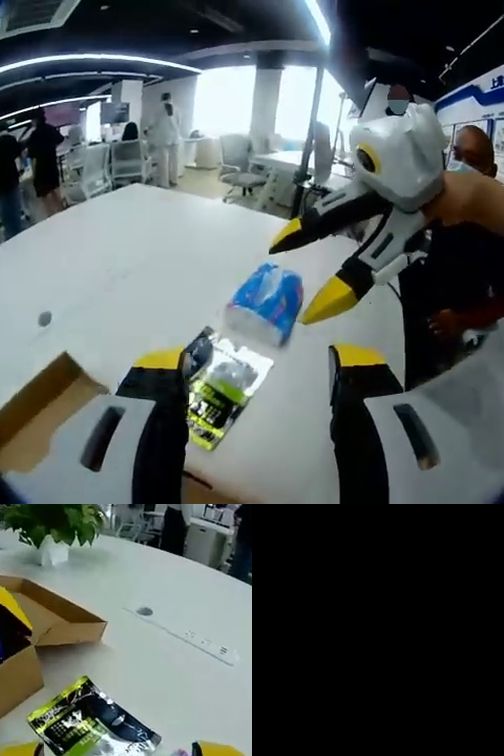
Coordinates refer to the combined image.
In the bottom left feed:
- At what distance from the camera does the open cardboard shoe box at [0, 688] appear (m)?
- 0.244 metres from the camera.
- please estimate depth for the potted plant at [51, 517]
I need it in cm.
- That's 61.1 centimetres.
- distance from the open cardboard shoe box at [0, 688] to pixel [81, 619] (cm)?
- approx 22.1 centimetres
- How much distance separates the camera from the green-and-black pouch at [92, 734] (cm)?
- Depth: 26.3 centimetres.
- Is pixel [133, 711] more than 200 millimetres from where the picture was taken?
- yes
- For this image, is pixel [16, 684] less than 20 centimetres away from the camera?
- no
